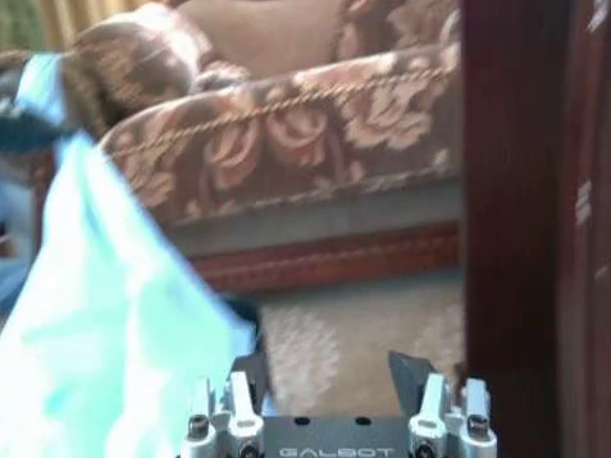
From this vantage point, how far off is the point at (10, 64)? 105 centimetres.
From this vantage point, how far off is the point at (297, 49)? 171 centimetres.
From this vantage point, how far off is the point at (300, 50)? 171 centimetres.
From this vantage point, how far off is the point at (3, 228)? 159 centimetres.
